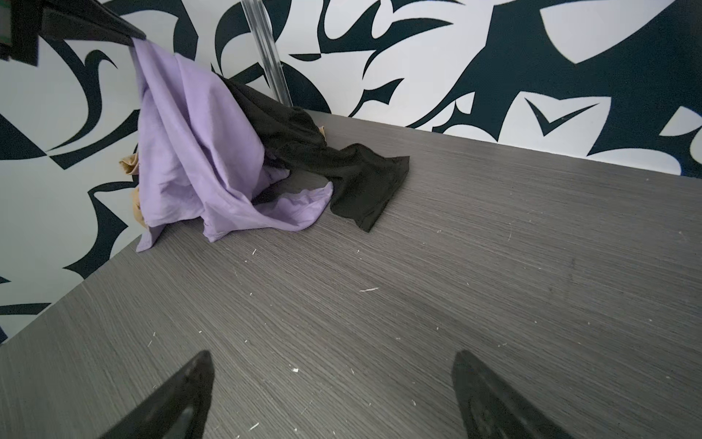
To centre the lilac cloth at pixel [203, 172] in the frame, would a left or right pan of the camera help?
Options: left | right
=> left
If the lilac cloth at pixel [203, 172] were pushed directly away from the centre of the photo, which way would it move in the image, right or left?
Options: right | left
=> left
